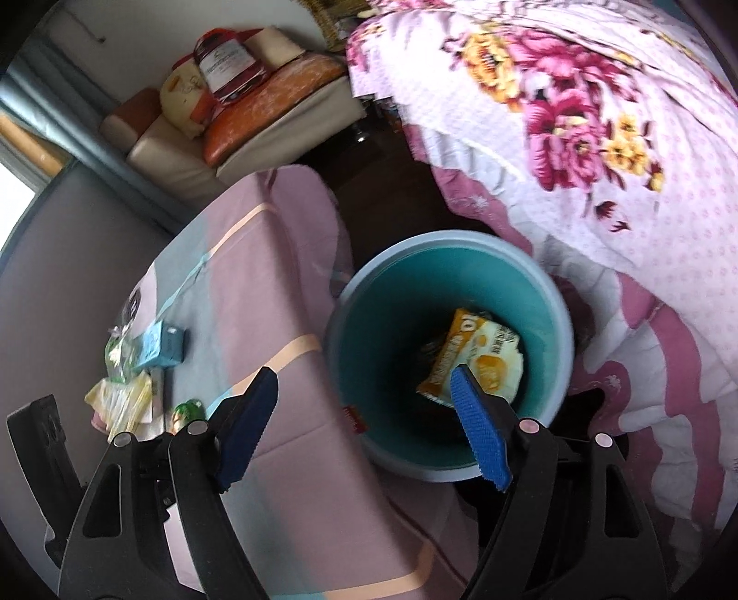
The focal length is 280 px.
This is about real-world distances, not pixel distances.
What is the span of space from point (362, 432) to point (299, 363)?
0.302 feet

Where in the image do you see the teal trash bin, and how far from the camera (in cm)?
(554, 296), 21.0 cm

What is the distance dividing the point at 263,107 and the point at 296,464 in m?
1.13

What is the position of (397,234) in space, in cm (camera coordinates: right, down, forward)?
(10.9, -21.2, 92.3)

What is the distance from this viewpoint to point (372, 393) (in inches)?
12.89

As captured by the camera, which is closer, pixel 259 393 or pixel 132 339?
pixel 259 393

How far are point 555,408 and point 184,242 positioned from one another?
551 mm

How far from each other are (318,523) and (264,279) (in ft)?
0.77

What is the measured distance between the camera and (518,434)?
0.07m

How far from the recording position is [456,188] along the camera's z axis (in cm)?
51.5

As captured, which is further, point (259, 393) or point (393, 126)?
point (393, 126)

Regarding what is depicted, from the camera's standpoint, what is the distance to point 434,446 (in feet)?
0.91

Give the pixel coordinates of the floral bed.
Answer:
(600, 139)

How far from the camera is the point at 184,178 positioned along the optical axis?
88.2 cm

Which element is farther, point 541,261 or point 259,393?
point 541,261

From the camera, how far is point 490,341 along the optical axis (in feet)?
1.08

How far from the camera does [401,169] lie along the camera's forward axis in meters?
1.02

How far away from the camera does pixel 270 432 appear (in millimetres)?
211

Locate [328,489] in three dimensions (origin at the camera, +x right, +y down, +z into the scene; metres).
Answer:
(-0.027, 0.142, 0.175)

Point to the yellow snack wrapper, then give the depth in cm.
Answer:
[480, 356], 32.3 cm
